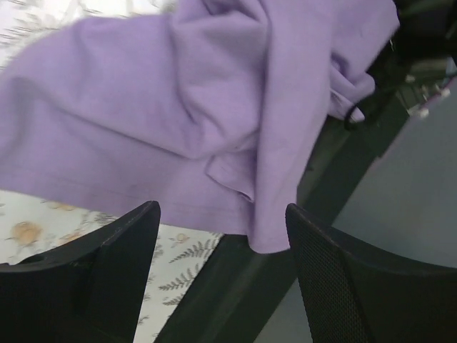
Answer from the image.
Question: Is the tool tip left of the lavender cloth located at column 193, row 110?
Answer: no

Question: if the hand moves 5.9 in straight ahead, does it still fall short of the lavender cloth
Answer: no

